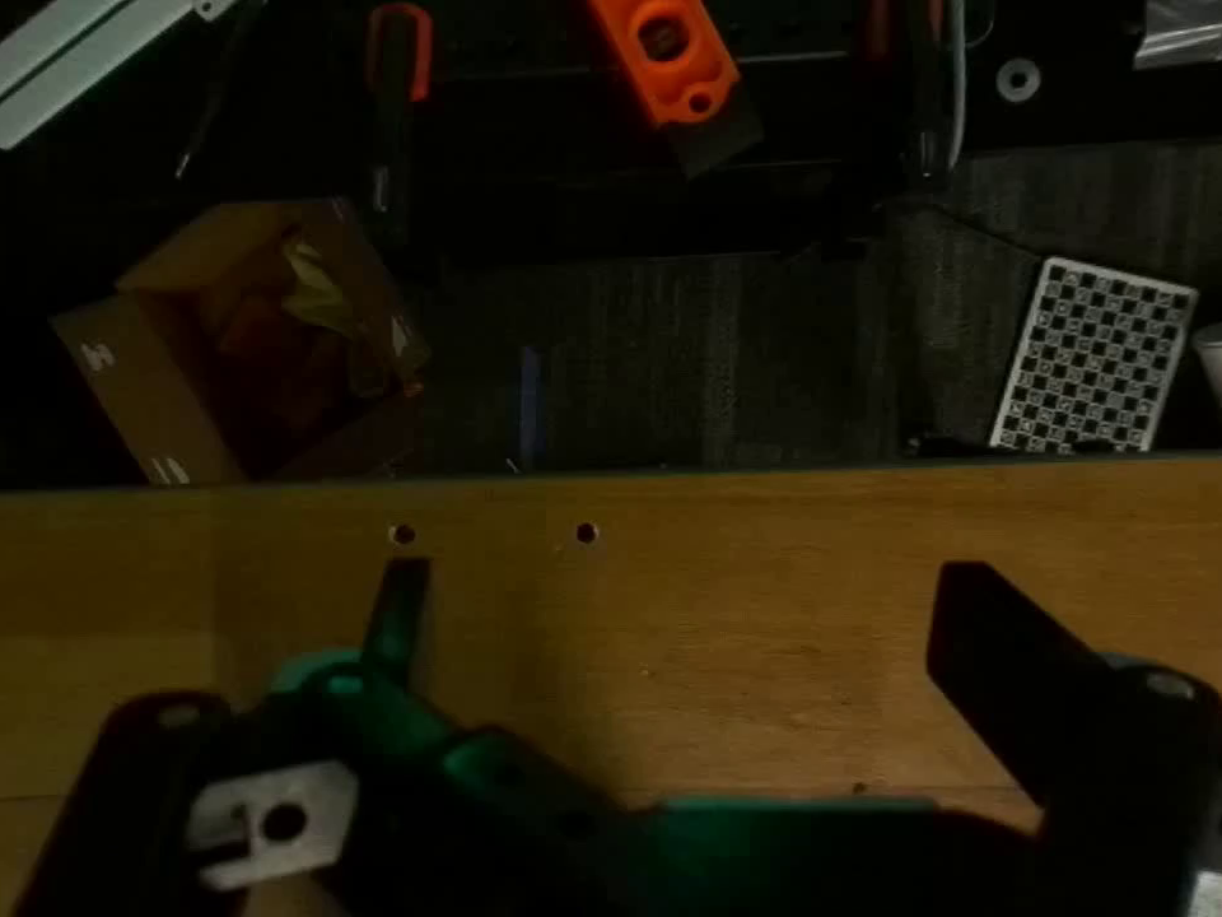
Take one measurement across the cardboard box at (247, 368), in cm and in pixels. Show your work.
Physical size ~ 39.0 cm
Edges: (127, 444), (391, 280)
Size in pixels = sqrt((391 - 127)**2 + (444 - 280)**2) = 311 px
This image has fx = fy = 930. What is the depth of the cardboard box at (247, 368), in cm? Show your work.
Depth = focal length * physical size / size in pixels = 930 * 39.0 / 311 = 116.6 cm
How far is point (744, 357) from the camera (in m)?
1.264
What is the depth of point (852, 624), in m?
0.405
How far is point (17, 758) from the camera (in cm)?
43.6
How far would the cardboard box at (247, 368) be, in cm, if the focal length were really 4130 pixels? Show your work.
Depth = focal length * physical size / size in pixels = 4130 * 39.0 / 311 = 517.9 cm
